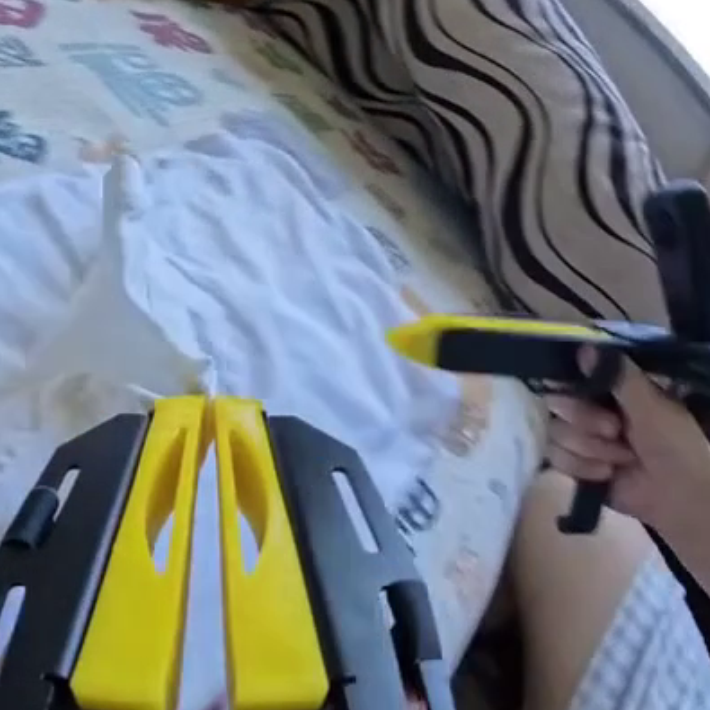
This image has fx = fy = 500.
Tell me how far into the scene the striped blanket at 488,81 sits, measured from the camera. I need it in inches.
About 27.9 inches.
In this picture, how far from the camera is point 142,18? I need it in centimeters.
About 63.1 centimeters.
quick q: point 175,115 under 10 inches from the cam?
No.
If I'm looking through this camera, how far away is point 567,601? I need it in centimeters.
About 48.8 centimeters.
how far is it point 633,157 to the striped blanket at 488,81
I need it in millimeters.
About 250 millimeters.
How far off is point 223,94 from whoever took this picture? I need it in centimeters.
About 61.5 centimeters.
